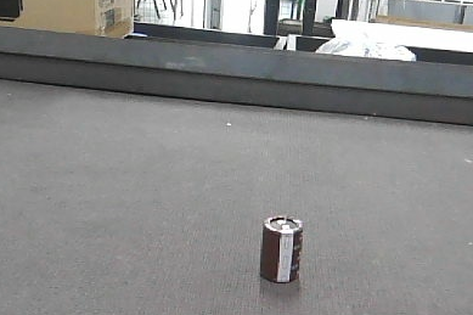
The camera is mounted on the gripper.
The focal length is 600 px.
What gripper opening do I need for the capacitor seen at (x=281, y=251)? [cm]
3.0 cm
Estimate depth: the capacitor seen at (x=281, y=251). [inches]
17.2 in
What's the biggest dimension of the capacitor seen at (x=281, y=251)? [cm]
5.0 cm
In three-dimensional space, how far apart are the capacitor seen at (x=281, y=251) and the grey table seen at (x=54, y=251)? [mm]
178 mm
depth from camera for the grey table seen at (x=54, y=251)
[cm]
46.9 cm
